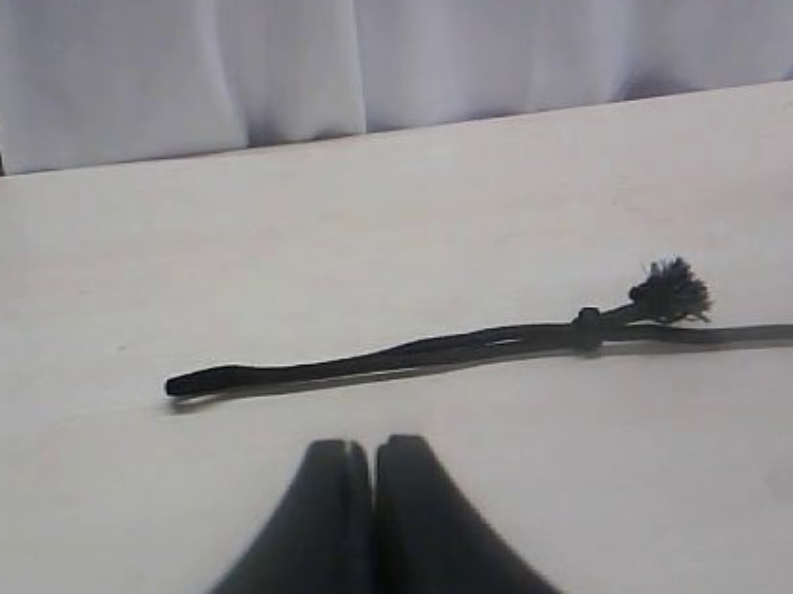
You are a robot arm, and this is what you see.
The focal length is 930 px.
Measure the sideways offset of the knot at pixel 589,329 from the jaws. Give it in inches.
right by 4 inches
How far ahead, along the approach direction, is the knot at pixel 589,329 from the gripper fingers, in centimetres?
32 centimetres
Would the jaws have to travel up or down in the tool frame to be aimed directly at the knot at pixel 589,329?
down
